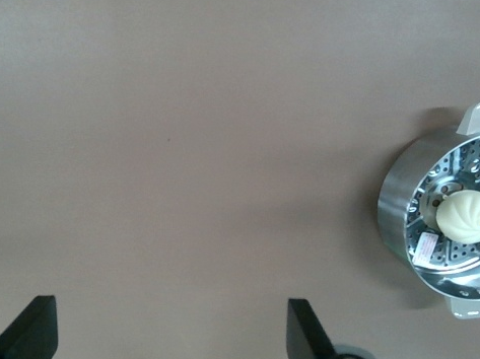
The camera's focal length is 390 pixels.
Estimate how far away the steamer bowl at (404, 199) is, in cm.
56.8
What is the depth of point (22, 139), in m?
0.540
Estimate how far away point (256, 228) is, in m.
0.589
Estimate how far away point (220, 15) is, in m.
0.516
